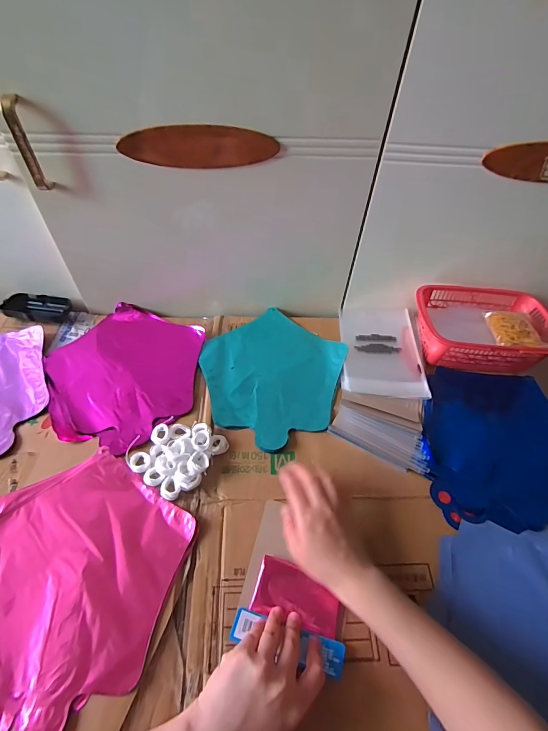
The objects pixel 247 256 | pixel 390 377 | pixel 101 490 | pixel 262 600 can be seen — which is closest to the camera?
pixel 262 600

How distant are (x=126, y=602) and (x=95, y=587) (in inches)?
1.54

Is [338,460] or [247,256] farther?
[247,256]

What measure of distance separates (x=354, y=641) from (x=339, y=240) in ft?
1.86

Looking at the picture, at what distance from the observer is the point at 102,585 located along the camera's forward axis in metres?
0.40

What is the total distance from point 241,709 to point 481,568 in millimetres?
304

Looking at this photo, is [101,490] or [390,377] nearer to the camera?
[101,490]

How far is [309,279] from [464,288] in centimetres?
27.0

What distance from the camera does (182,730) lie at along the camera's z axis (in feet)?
0.97

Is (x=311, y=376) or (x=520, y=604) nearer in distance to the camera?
(x=520, y=604)

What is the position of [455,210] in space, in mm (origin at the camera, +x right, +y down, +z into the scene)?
(288, -246, 590)

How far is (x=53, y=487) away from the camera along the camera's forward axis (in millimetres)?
460

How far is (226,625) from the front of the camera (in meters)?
0.39

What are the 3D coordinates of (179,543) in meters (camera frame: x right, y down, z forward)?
(-0.108, 0.204, 0.426)

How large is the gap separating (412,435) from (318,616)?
0.832ft

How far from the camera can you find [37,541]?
0.42 m

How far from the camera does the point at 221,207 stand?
61.8 centimetres

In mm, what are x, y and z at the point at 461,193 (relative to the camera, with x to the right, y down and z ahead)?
(290, -267, 575)

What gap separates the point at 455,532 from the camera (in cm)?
45.2

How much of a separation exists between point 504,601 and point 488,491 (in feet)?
0.40

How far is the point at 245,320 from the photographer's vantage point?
2.158ft

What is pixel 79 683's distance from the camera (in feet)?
1.15

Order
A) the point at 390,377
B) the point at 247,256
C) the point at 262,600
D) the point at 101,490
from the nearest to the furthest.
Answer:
the point at 262,600
the point at 101,490
the point at 390,377
the point at 247,256
